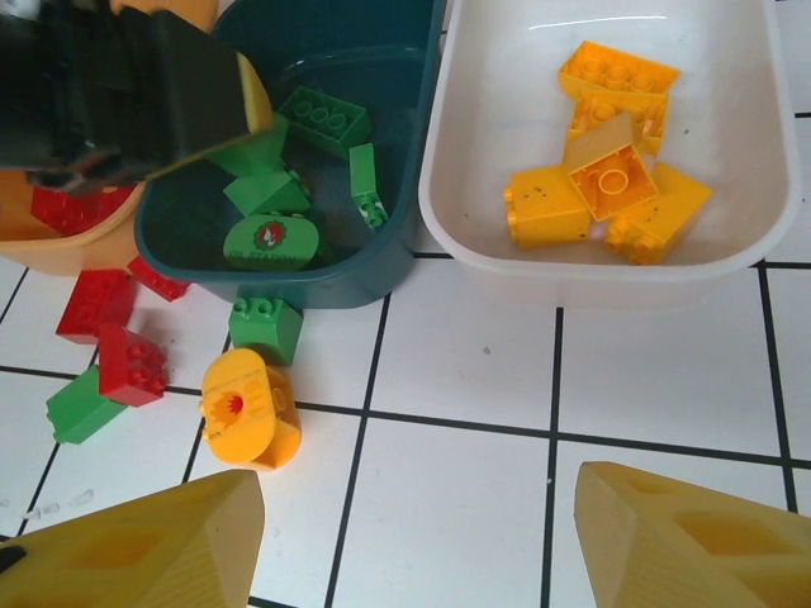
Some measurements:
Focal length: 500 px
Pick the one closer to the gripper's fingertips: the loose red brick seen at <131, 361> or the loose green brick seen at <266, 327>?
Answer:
The loose green brick
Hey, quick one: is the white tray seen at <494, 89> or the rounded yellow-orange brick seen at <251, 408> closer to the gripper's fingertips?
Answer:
The rounded yellow-orange brick
